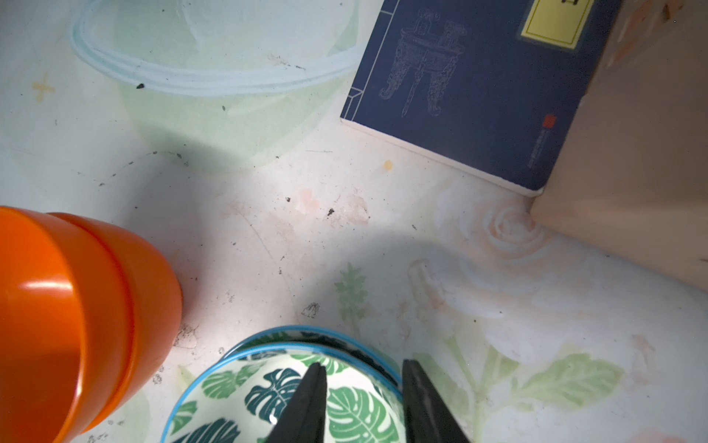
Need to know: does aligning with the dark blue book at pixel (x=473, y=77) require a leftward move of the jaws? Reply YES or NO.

NO.

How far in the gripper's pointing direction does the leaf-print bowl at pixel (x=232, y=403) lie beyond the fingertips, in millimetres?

17 millimetres ahead.

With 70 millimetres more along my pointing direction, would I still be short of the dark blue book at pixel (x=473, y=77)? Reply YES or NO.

YES.

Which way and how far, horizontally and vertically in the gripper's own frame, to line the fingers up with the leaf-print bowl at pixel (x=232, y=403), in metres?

Move 0.068 metres left and 0.049 metres down.

